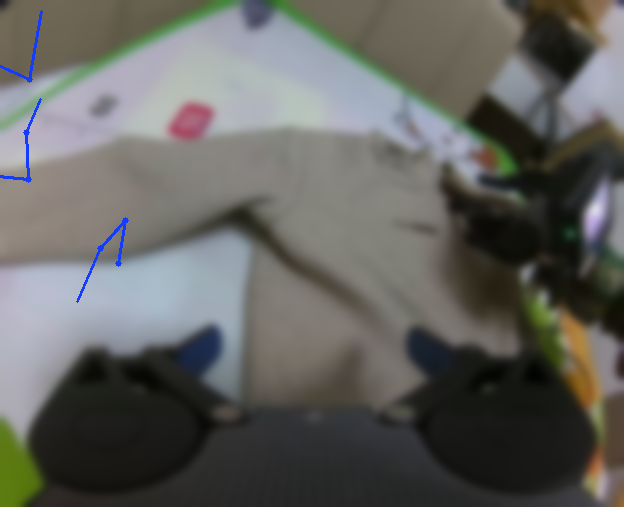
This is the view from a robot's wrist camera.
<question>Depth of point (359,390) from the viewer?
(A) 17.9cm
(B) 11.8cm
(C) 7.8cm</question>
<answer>A</answer>
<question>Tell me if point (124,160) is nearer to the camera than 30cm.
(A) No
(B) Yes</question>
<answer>B</answer>
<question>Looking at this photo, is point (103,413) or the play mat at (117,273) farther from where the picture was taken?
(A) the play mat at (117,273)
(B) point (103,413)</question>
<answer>A</answer>
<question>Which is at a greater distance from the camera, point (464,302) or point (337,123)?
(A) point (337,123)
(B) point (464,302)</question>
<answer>A</answer>
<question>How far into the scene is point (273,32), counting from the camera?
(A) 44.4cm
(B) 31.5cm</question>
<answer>B</answer>
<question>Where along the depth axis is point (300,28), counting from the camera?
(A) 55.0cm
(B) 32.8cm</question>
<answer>B</answer>
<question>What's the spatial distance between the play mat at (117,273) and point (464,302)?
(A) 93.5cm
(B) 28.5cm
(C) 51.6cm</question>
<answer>B</answer>
